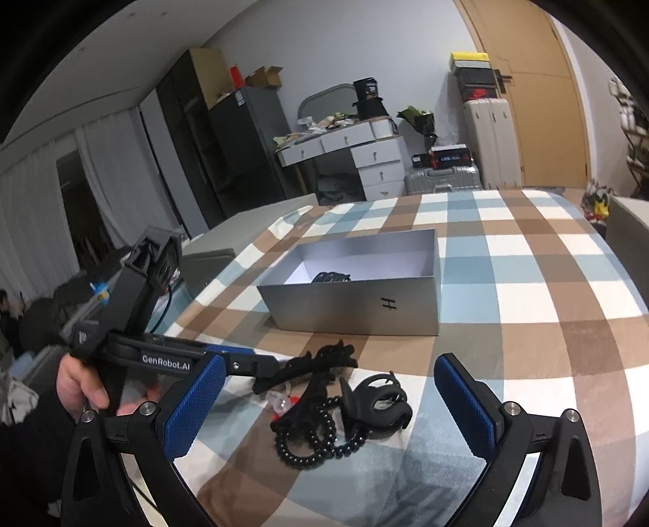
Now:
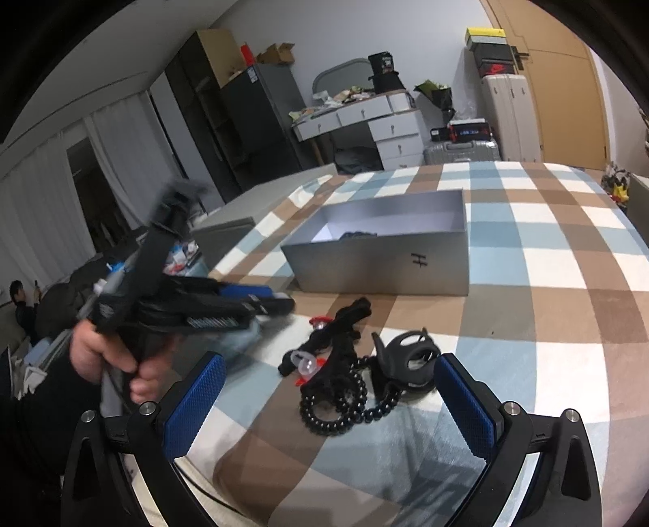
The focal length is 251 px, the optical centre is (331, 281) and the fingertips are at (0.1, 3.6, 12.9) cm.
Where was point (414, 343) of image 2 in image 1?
[380, 387]
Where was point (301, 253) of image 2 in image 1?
[276, 294]
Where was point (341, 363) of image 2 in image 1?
[310, 405]
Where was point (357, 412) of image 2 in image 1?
[327, 449]
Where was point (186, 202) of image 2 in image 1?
[157, 248]
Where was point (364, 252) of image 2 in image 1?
[336, 295]
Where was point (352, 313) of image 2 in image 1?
[323, 356]
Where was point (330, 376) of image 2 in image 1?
[296, 419]
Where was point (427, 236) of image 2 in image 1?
[397, 281]
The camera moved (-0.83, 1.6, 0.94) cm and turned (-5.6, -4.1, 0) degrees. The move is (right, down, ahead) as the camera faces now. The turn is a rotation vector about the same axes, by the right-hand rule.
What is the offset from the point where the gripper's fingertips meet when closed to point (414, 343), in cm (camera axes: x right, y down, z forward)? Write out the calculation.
Match in image 1: (380, 387)
Lens distortion: too large to triangulate
Estimated depth ≈ 14.8 cm
Right of the camera ≈ 5.2 cm
Down from the camera ≈ 3.9 cm
From the fingertips = (right, down, depth) - fingertips = (5.2, 3.9, 14.8) - (0.1, 3.6, 12.9) = (5.1, 0.3, 1.9) cm
Between the fingers? no
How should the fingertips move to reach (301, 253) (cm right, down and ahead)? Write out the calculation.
Match in image 1: (276, 294)
Lens distortion: small
With the camera's turn undone = (276, 294) rotated by (5.6, 4.1, 0) degrees = (295, 269)
Parallax in y = 269 - 253 = 16 px
Pixels from centre = 269 - 281 = -12 px
Depth = (focal length · move down - pixels from centre · move ahead) / parallax = (251 · 1.6 - (-12) · 0.94) / 16 = (401.6 - (-11.28)) / 16 = 412.88 / 16 = 25.8 cm
Right of the camera = (x - centre x) · depth / focal length = (301 - 331) · 25.8 / 251 = -3.1 cm
Down from the camera = (y - centre y) · depth / focal length = (253 - 281) · 25.8 / 251 = -2.9 cm
From the fingertips = (right, down, depth) - fingertips = (-3.1, -2.9, 25.8) - (0.1, 3.6, 12.9) = (-3.2, -6.5, 12.9) cm
Between the fingers? no
